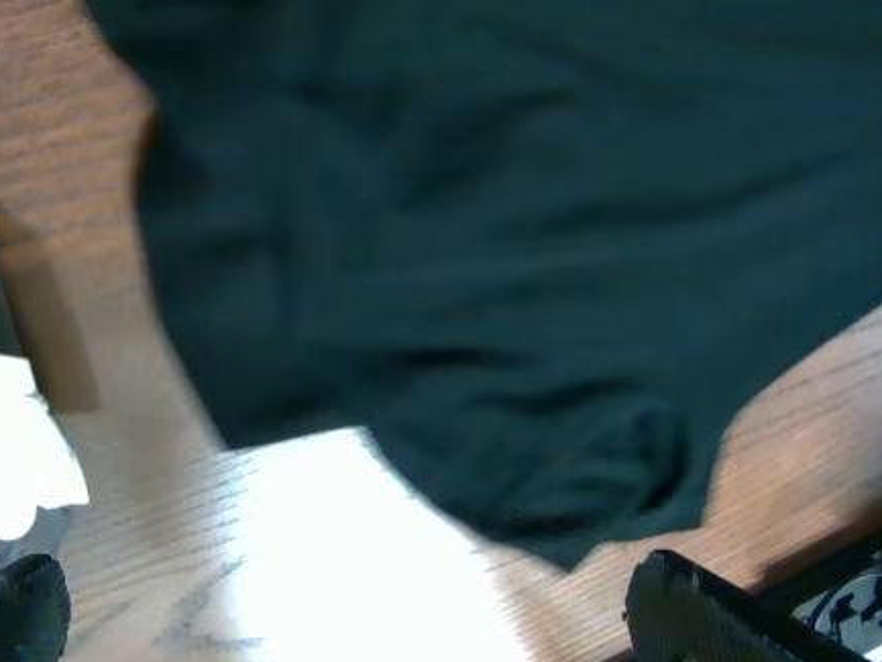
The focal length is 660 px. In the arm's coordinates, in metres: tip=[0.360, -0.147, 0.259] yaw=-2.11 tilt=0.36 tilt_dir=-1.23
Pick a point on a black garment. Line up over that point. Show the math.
Black garment: at (530, 206)
Spot straight below the gripper: (233, 325)
Offset right in the picture ~ 0.165 m
Offset up in the picture ~ 0.064 m
Picture right, in the arm's axes = (cos(yaw), sin(yaw)) = (cos(-2.11), sin(-2.11)) = (-0.513, -0.858)
Picture up, in the arm's axes = (-sin(yaw), cos(yaw)) = (0.858, -0.513)
Move = offset right * picture right + offset up * picture up = 0.165 * (-0.513, -0.858) + 0.064 * (0.858, -0.513) = (-0.030, -0.174) m
Target = tip + move = (0.360, -0.147) + (-0.030, -0.174) = (0.330, -0.321) m
Distance to move = sqrt((-0.030)**2 + (-0.174)**2) = 0.177 m
Lined up before moving (within 0.02 m)? 0.177 >= 0.02, so no
